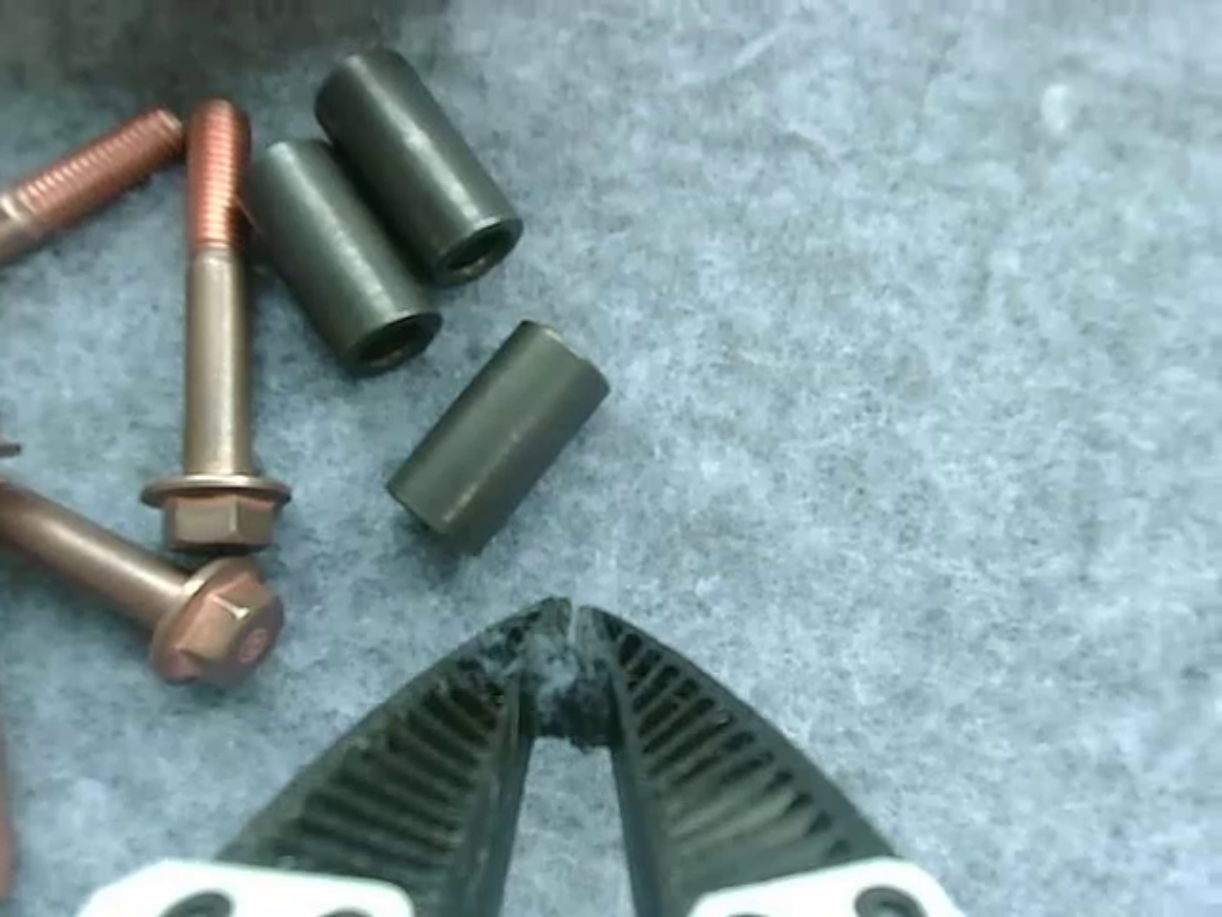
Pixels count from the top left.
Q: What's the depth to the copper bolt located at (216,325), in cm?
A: 13.4
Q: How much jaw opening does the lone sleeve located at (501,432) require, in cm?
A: 1.7
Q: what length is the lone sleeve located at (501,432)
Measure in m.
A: 0.033
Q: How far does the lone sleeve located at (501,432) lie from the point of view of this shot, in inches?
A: 4.9
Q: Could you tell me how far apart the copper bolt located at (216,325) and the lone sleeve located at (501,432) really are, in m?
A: 0.049
